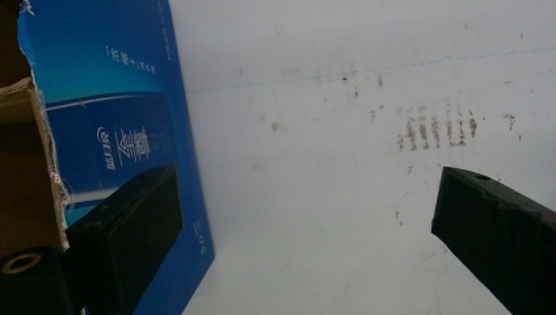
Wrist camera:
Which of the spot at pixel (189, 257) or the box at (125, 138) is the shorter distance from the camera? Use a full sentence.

The nearer to the camera, of the spot at pixel (189, 257) and the box at (125, 138), is the box at (125, 138).

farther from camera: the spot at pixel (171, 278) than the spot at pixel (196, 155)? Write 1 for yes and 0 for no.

0

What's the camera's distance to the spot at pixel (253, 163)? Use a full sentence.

The spot at pixel (253, 163) is at a depth of 27.2 cm.

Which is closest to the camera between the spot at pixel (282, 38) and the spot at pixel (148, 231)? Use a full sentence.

Comparing the spot at pixel (282, 38) and the spot at pixel (148, 231), the smaller distance from the camera belongs to the spot at pixel (148, 231).

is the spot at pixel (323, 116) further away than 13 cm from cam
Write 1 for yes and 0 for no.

1

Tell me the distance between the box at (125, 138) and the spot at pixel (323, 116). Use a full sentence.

The estimated distance from the spot at pixel (323, 116) to the box at (125, 138) is 16.7 cm.

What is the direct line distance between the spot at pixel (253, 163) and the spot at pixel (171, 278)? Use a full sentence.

The Euclidean distance from the spot at pixel (253, 163) to the spot at pixel (171, 278) measures 12.1 cm.

